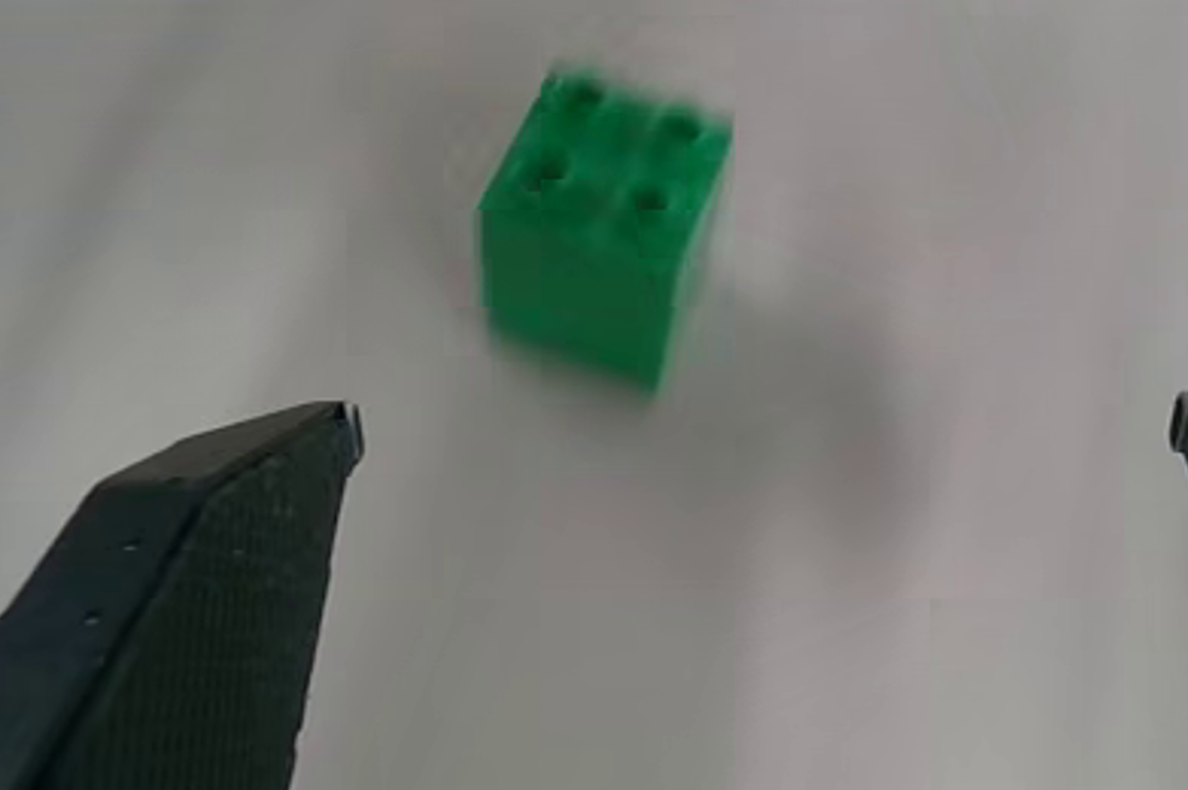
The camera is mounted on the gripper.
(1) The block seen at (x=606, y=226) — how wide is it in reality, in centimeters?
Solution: 3.1cm
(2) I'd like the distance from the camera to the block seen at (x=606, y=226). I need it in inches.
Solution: 6.7in
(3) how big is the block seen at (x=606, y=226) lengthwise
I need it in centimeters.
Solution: 4.4cm
